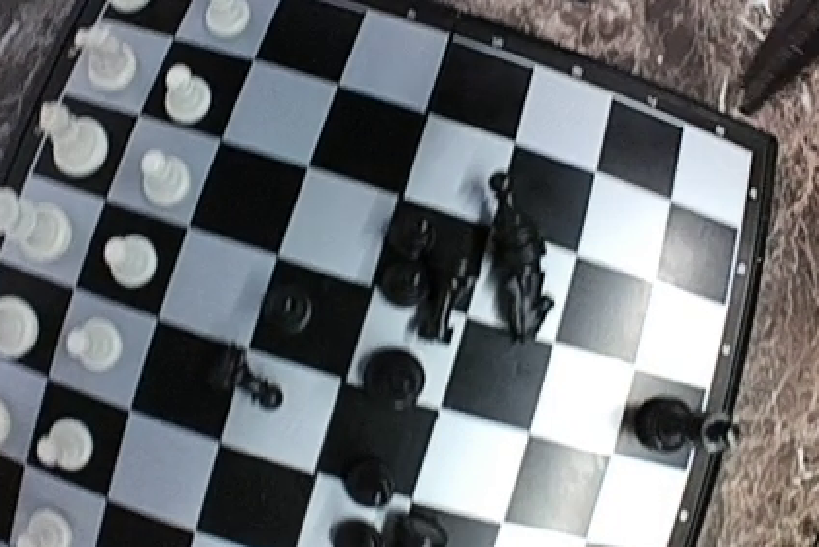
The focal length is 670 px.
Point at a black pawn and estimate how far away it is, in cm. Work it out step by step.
Location: (370, 485)
Edge pixels: (345, 482), (393, 482)
Span in the image = 393 - 345 = 48 px
Physical span ≈ 1.5 cm
Depth = focal length · physical span / span in the image = 670 · 1.5 / 48 = 20.9 cm
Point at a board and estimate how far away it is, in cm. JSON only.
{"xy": [370, 102], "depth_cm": 22.6}
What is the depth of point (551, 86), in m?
0.236
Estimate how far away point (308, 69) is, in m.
0.225
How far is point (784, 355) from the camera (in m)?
0.251
